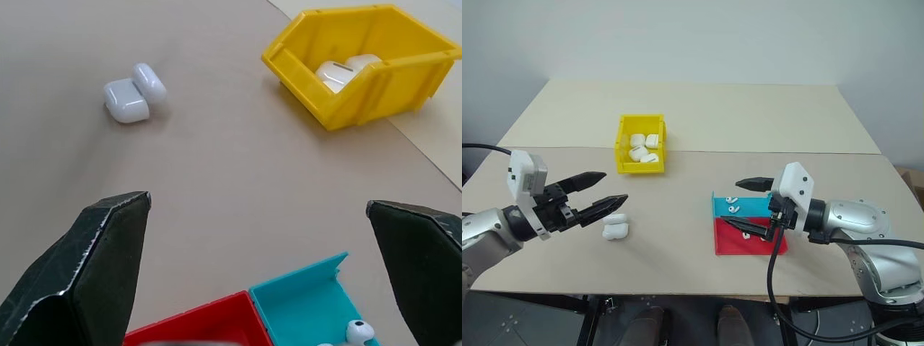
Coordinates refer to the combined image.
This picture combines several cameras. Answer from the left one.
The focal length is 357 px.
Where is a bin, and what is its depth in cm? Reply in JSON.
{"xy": [367, 90], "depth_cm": 31.0}
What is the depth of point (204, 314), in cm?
17.4
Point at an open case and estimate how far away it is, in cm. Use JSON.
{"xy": [136, 94], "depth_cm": 31.2}
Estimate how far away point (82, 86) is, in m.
0.338
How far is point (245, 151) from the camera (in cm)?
31.0
